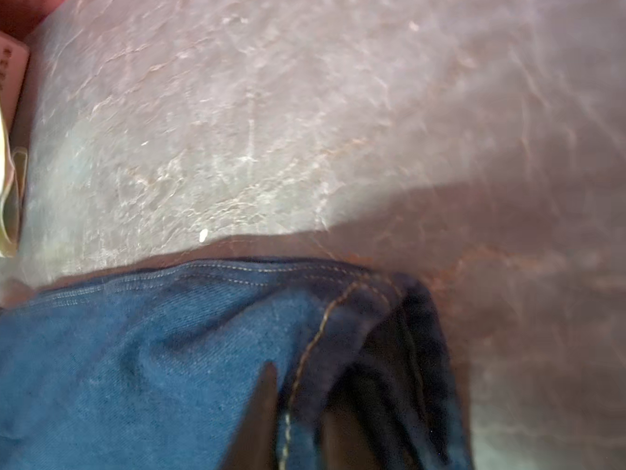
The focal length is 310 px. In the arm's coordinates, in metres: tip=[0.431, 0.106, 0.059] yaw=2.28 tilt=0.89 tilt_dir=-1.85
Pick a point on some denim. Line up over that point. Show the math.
Denim: pixel (95, 385)
Where the gripper would land: (350, 352)
Error right in the image ≈ -0.141 m
Error up in the image ≈ -0.024 m
Image right, in the arm's axes = (cos(yaw), sin(yaw)) = (cos(2.28), sin(2.28)) = (-0.651, 0.759)
Image up, in the arm's axes = (-sin(yaw), cos(yaw)) = (-0.759, -0.651)
Move = error right * image right + error up * image up = -0.141 * (-0.651, 0.759) + (-0.024) * (-0.759, -0.651) = (0.110, -0.091) m
Goal = tip + move = (0.431, 0.106) + (0.110, -0.091) = (0.541, 0.015) m
Distance to move = sqrt(0.110^2 + (-0.091)^2) = 0.143 m
Already lined up (within 0.02 m)? 0.143 >= 0.02, so no
